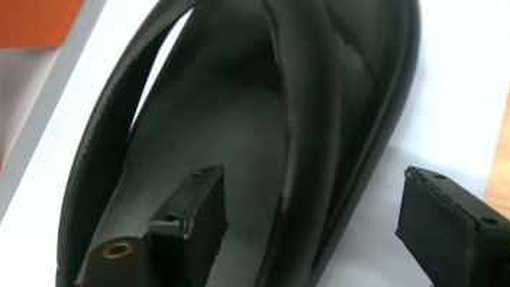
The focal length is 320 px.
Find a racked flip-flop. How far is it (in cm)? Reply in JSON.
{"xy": [274, 103], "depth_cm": 14.6}
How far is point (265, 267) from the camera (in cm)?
10.5
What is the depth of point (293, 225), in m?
0.10
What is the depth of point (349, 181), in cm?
12.8
